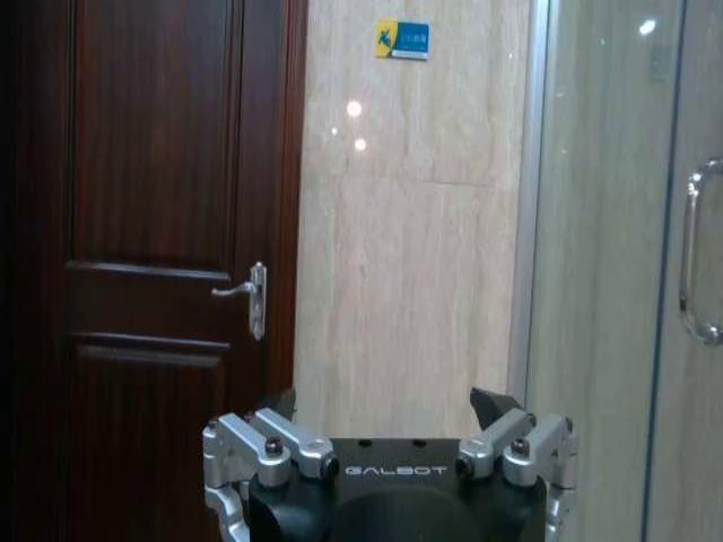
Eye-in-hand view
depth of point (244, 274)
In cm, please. 94.1
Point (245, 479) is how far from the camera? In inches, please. 5.7
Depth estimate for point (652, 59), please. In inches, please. 19.7
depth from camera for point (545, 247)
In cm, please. 78.9
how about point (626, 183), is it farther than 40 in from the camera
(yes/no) No.
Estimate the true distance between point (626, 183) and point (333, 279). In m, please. 0.566
